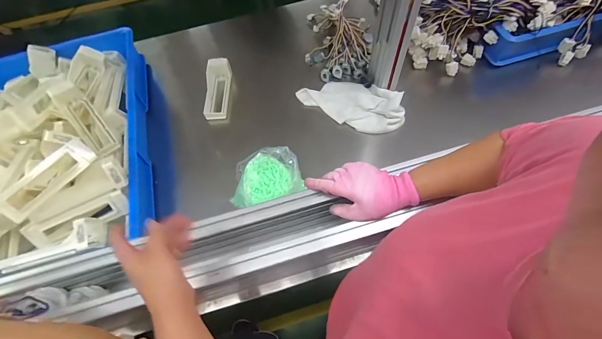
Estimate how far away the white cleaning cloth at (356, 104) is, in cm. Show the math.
Opposite edges: (297, 98), (405, 111)
Real size ≈ 26.6 cm
Size in the image = √((405 - 297)² + (111 - 98)²) = 109 px
Focal length ≈ 310 px
Distance = focal length · real size / size in the image = 310 · 26.6 / 109 = 75.7 cm
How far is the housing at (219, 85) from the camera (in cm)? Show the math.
Opposite edges: (220, 57), (215, 120)
Real size ≈ 16.1 cm
Size in the image = √((220 - 215)² + (120 - 57)²) = 63 px
Distance = focal length · real size / size in the image = 310 · 16.1 / 63 = 79.2 cm
